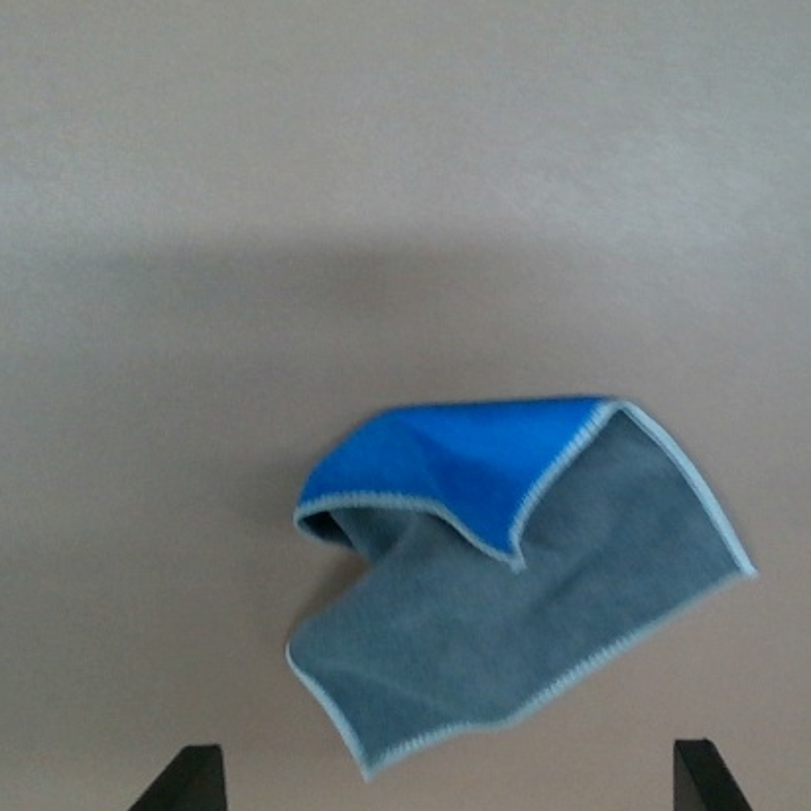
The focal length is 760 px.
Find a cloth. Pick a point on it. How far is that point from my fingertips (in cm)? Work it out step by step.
Where the fingertips would meet: at (452, 752), depth: about 16.4 cm
Cloth: at (534, 532), depth: about 36.1 cm
Ahead = object depth - fingertip depth = 36.1 - 16.4 = 19.7 cm
Right of the fingertips: about 2.6 cm
Down from the fingertips: about -3.3 cm
Total distance = sqrt(ahead^2 + right^2 + down^2) = sqrt(19.7^2 + 2.6^2 + (-3.3)^2) = 20.1 cm
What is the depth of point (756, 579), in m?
0.38
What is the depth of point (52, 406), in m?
0.36
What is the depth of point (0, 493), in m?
0.38
